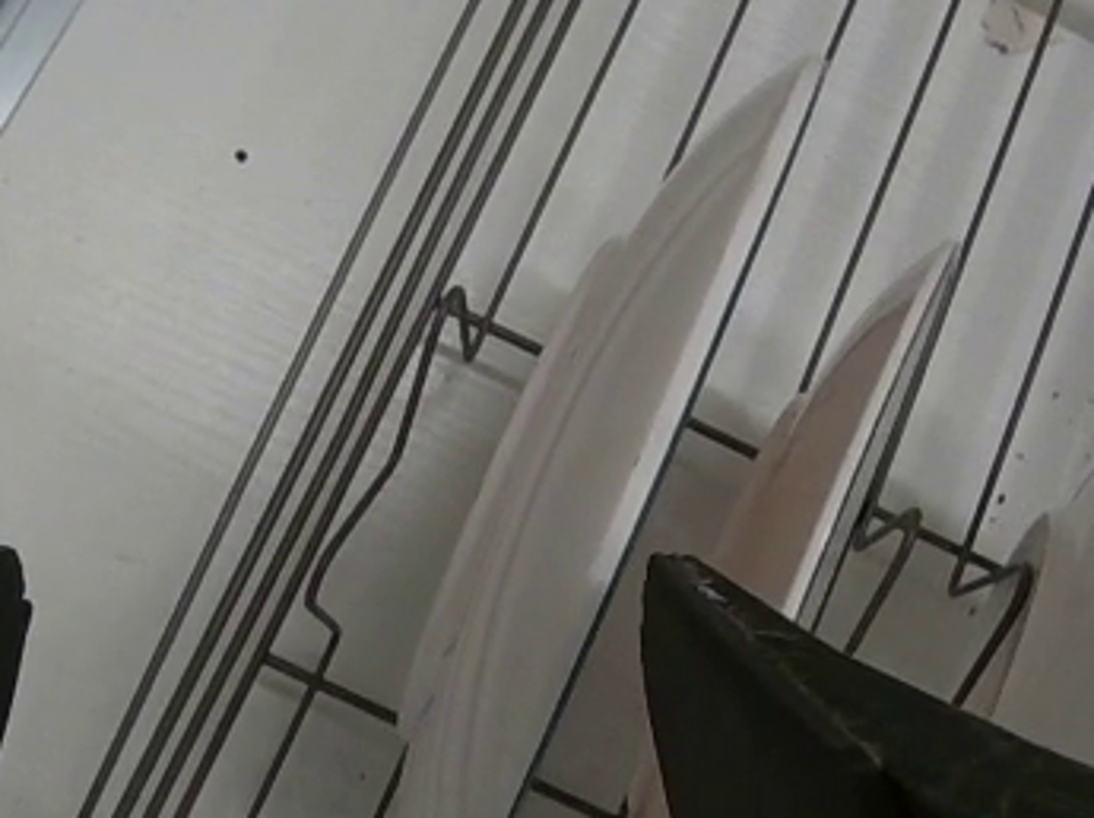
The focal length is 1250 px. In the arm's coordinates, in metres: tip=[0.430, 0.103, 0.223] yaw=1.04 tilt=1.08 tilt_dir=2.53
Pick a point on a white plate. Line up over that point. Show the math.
White plate: pixel (607, 397)
Where the gripper would land: (259, 639)
Offset right in the picture ≈ 0.042 m
Offset up in the picture ≈ 0.028 m
Picture right, in the arm's axes = (cos(yaw), sin(yaw)) = (cos(1.04), sin(1.04)) = (0.506, 0.862)
Picture up, in the arm's axes = (-sin(yaw), cos(yaw)) = (-0.862, 0.506)
Move = offset right · picture right + offset up · picture up = 0.042 · (0.506, 0.862) + 0.028 · (-0.862, 0.506) = (-0.003, 0.050) m
Target = tip + move = (0.430, 0.103) + (-0.003, 0.050) = (0.427, 0.153) m
Length of the move = √((-0.003)² + 0.050²) = 0.050 m
Lined up to begin with (within 0.02 m)? 0.050 ≥ 0.02, so no
